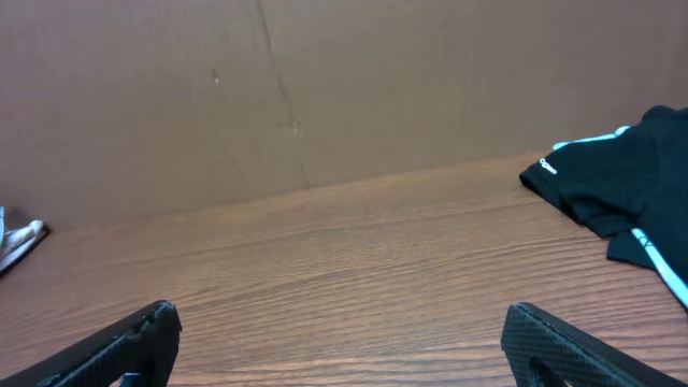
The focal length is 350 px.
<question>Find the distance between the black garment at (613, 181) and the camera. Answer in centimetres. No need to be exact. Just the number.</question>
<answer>39</answer>
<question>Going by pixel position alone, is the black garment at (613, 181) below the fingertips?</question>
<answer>no</answer>
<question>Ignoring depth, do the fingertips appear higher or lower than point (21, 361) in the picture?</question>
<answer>higher</answer>
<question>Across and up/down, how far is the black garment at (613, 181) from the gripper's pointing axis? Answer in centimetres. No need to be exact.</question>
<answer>right 31, down 8</answer>
